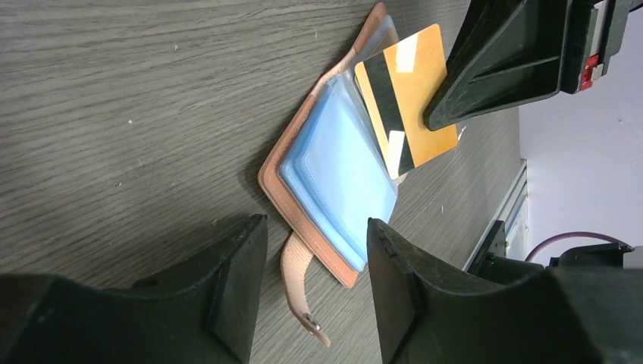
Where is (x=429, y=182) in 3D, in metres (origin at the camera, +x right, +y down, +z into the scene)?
(0.097, -0.002, 0.293)

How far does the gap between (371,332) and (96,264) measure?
0.612 feet

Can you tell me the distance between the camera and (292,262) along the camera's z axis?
6.51 inches

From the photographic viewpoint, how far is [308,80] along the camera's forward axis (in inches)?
6.74

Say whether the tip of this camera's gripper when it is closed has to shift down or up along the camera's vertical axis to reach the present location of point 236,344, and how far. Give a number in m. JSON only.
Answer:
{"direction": "down", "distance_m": 0.029}

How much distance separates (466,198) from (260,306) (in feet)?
0.961

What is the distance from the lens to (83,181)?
100 millimetres

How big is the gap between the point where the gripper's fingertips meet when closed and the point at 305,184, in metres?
0.019

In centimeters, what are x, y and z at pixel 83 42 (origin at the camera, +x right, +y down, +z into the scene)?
(-7.2, -4.3, 9.8)

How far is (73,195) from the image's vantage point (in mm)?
98

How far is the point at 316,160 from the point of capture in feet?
0.532

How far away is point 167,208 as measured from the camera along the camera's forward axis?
4.73 inches

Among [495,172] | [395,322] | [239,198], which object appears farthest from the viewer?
[495,172]

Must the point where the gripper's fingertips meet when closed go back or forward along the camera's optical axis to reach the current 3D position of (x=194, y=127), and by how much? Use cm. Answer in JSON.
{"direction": "back", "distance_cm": 2.3}

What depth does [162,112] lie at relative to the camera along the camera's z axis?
0.384 feet

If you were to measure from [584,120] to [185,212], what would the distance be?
0.643 metres

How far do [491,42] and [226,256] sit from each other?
17.6cm

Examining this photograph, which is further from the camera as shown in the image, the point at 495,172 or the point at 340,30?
the point at 495,172

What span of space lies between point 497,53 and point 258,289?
0.181 meters

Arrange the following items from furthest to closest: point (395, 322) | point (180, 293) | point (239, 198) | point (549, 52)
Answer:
point (549, 52)
point (239, 198)
point (395, 322)
point (180, 293)

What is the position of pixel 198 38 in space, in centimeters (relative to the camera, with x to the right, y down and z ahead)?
(-4.7, -5.6, 12.5)

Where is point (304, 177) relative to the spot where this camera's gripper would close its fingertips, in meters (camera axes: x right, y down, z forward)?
(-0.005, -0.021, 0.004)

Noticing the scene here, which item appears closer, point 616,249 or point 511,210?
point 616,249

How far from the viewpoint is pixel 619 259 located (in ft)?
1.060

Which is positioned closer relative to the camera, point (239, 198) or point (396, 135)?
point (239, 198)

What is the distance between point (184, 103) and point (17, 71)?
0.047 m

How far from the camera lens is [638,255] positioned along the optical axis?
0.315 metres
